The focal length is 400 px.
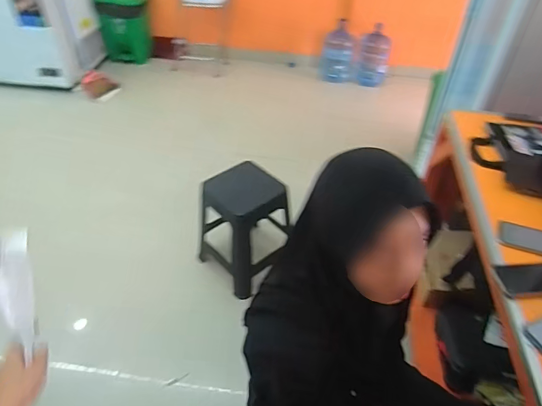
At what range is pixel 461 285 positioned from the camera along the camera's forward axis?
144.0cm

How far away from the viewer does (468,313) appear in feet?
4.62

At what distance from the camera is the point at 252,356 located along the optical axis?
32.98 inches

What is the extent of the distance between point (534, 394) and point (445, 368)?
2.327ft

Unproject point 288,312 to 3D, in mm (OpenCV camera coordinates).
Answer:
(32, 196, 707)

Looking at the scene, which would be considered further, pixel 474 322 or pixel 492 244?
pixel 474 322

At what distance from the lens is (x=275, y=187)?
65.79 inches

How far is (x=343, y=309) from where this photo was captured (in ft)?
2.23

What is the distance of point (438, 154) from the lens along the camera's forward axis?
140.7 centimetres

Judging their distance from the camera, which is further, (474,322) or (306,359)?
(474,322)

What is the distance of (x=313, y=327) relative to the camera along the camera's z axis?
0.69 meters

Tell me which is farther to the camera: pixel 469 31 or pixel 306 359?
pixel 469 31

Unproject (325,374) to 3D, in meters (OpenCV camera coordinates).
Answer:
(0.102, 0.318, 0.727)

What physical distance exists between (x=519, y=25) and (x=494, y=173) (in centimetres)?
62.5

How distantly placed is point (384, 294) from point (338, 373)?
0.28m

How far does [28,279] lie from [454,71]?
2078 millimetres

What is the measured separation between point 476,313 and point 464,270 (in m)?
0.16

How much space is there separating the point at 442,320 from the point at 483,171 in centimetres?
63.0

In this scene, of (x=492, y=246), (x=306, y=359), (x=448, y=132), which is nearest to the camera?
(x=306, y=359)

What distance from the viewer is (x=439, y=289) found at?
4.739 ft

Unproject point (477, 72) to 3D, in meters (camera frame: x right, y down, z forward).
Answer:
(0.990, -0.623, 1.859)

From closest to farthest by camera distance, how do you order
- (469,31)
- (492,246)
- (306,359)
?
(306,359) < (492,246) < (469,31)

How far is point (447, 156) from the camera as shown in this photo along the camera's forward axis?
1.33m
